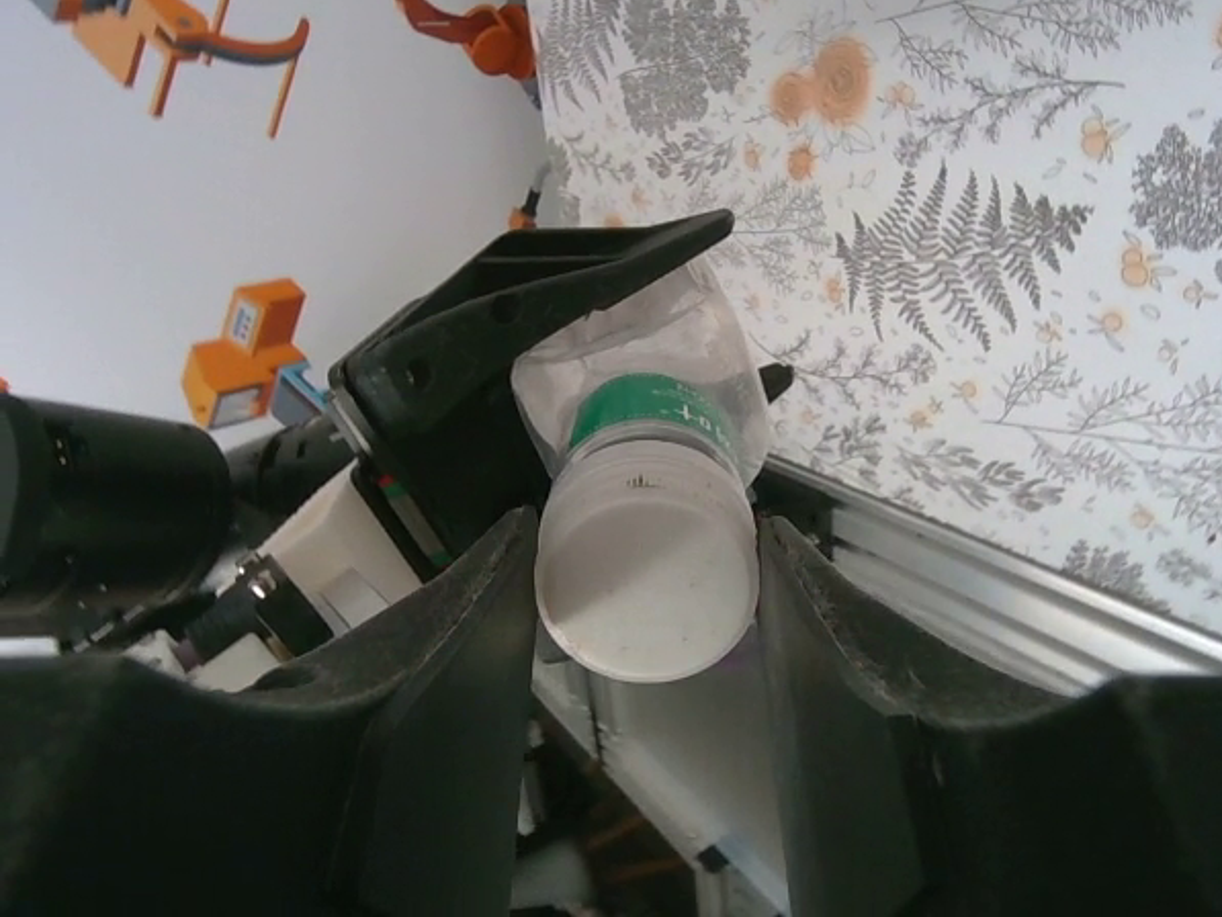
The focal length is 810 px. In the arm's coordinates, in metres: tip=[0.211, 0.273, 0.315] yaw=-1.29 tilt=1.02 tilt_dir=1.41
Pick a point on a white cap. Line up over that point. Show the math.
White cap: at (639, 568)
Spot straight below the gripper: right of the picture
Gap right in the picture ≈ 0.012 m (measured in the arm's xy plane; from this camera angle, the point appears left of the landing spot)
Gap up in the picture ≈ 0.003 m
Picture right, in the arm's axes = (cos(yaw), sin(yaw)) = (cos(-1.29), sin(-1.29)) = (0.277, -0.961)
Picture up, in the arm's axes = (-sin(yaw), cos(yaw)) = (0.961, 0.277)
Move = gap right × picture right + gap up × picture up = 0.012 × (0.277, -0.961) + 0.003 × (0.961, 0.277) = (0.006, -0.011) m
Target = tip + move = (0.211, 0.273) + (0.006, -0.011) = (0.217, 0.262) m
Distance to move = √(0.006² + (-0.011)²) = 0.013 m
Lined up already (within 0.02 m)? 0.013 < 0.02, so yes
